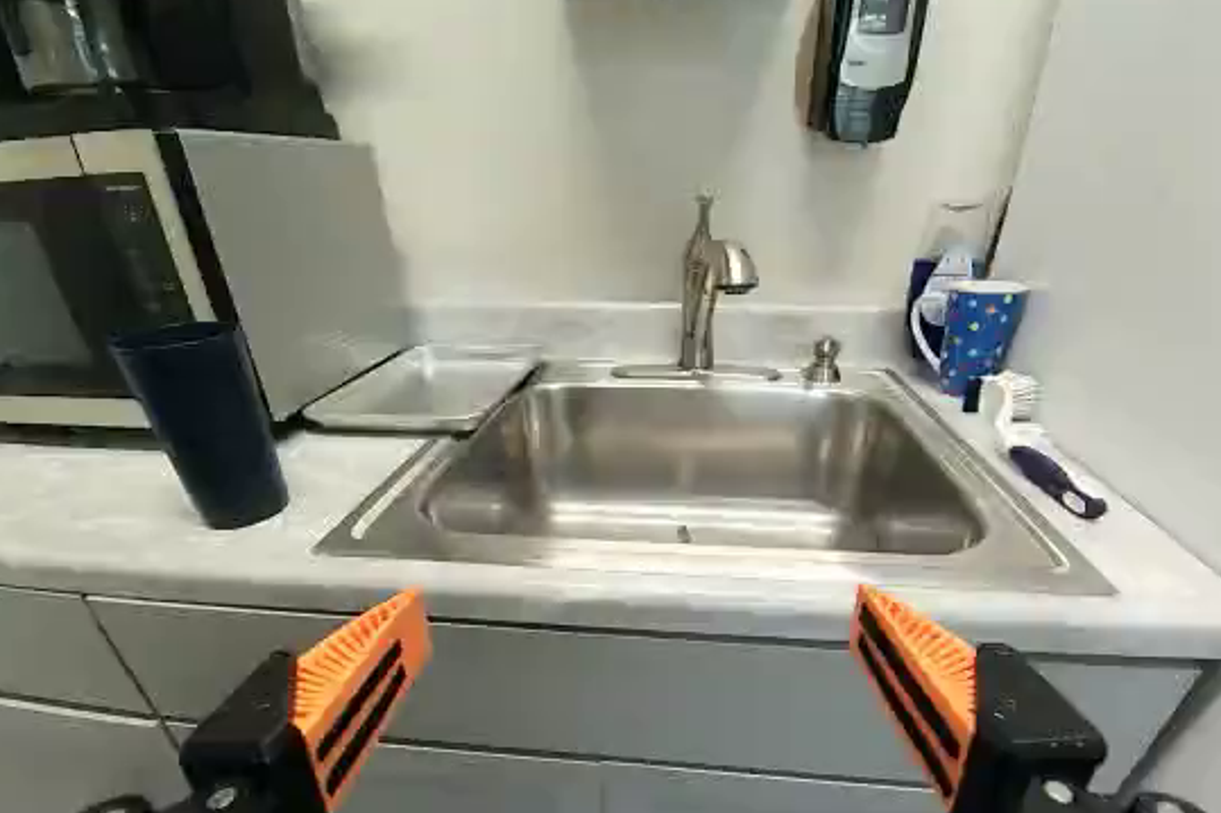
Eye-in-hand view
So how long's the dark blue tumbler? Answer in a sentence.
The estimated length of the dark blue tumbler is 17.2 cm.

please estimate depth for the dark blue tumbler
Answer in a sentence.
The camera's distance to the dark blue tumbler comes out to 38.6 cm.

